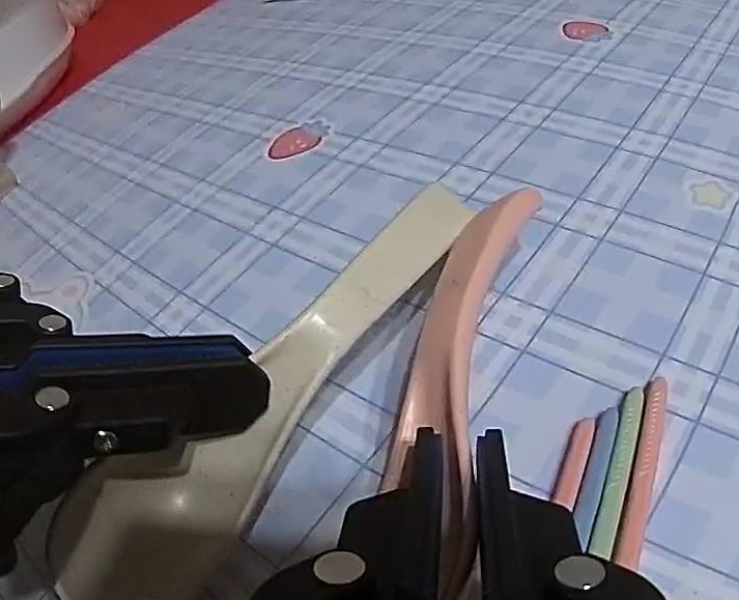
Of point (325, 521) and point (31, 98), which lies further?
point (31, 98)

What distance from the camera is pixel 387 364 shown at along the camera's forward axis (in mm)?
182

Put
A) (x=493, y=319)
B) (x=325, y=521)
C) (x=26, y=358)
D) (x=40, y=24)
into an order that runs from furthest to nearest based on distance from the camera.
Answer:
(x=40, y=24) > (x=493, y=319) > (x=325, y=521) > (x=26, y=358)

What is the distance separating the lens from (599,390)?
0.158 m

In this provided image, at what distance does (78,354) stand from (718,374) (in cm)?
15.9

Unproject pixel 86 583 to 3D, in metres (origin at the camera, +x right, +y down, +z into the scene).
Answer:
(-0.071, 0.068, 0.134)

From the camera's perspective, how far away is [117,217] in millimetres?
277

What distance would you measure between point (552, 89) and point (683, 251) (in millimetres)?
115

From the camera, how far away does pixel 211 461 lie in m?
0.143

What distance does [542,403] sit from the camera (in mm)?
160

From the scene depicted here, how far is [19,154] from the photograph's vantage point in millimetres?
370

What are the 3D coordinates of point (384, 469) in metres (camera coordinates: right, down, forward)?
(0.003, 0.043, 0.157)

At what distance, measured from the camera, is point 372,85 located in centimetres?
30.4

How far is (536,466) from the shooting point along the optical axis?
5.84 inches

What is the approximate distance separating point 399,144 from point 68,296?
0.152m

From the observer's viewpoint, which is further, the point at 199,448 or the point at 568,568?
the point at 199,448

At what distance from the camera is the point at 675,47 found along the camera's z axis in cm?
27.4

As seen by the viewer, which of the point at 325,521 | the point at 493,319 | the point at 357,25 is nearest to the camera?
the point at 325,521

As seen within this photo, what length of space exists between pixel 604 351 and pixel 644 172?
0.085 m

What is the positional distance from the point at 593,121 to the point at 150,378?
0.651 ft

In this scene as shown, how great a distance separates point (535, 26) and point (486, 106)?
0.294 feet

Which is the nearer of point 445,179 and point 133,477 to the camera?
point 133,477

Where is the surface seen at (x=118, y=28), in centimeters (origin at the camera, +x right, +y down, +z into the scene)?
(-23.4, -24.1, 51.1)
